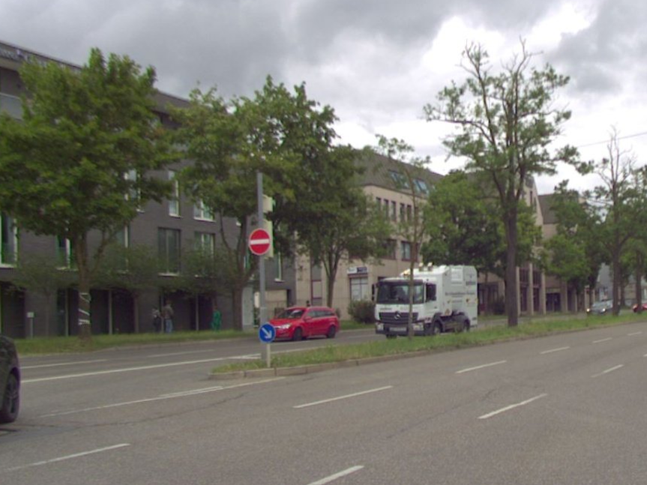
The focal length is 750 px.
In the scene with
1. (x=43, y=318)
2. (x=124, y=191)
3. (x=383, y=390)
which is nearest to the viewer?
(x=383, y=390)

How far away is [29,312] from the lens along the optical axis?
35991mm

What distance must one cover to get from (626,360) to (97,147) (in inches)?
690

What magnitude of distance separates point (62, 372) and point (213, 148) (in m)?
18.6

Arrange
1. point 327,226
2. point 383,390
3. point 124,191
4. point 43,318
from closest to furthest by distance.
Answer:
point 383,390 < point 124,191 < point 327,226 < point 43,318

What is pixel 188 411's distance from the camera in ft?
35.4

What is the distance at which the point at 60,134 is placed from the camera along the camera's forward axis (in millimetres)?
26527

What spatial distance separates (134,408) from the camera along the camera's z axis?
1135cm

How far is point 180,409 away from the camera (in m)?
11.0

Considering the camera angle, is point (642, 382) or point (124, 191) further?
point (124, 191)

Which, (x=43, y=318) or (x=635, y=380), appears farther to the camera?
(x=43, y=318)

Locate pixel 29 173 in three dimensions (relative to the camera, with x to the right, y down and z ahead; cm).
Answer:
(-1035, -234, 2962)

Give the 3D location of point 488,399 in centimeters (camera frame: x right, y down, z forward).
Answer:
(256, 236, 1127)

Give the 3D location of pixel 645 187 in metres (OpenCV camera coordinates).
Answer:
(20.96, -3.61, 46.31)

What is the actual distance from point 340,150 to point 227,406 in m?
26.5

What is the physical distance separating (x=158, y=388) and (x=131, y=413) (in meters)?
3.75

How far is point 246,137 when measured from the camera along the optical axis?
116 feet

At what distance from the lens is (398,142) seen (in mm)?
22675

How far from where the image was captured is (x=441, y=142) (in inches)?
1277

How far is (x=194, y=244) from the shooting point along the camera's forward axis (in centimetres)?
4592

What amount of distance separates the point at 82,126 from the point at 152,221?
18.3m

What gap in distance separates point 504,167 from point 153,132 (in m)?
13.3

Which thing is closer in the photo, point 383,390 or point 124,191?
point 383,390
